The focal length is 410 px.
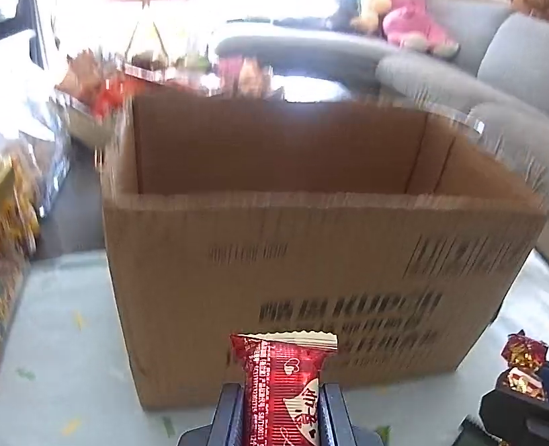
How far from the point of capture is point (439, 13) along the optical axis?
222.6cm

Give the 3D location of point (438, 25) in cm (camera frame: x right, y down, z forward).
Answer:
(94.2, -120.0, 211.6)

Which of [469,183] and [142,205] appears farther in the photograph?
[469,183]

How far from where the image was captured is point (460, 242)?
0.630ft

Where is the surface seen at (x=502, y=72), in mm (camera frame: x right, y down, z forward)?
(1087, -775, 1699)

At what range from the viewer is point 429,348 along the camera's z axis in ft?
0.810

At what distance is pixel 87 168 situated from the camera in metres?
0.509

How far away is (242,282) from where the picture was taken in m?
0.179

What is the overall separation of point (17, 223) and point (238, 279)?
23.7 centimetres

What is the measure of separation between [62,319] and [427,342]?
264 millimetres

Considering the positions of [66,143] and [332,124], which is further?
[66,143]

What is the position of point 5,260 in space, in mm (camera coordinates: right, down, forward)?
(-211, 21, 275)

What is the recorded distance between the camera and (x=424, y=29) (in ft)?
6.751

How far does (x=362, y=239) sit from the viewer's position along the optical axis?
17.8cm

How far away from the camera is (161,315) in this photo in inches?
7.12

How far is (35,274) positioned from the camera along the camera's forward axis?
12.68 inches

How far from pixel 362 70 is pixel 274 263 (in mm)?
1833

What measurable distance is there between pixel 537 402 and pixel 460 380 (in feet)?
0.582

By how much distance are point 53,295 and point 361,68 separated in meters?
1.783

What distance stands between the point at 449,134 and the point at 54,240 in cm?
37.0

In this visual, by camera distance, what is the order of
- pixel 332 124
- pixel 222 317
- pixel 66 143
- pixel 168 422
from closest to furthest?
1. pixel 222 317
2. pixel 168 422
3. pixel 332 124
4. pixel 66 143

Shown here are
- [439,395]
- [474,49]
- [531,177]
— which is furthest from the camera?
[474,49]

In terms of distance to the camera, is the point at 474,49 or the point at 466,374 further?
the point at 474,49
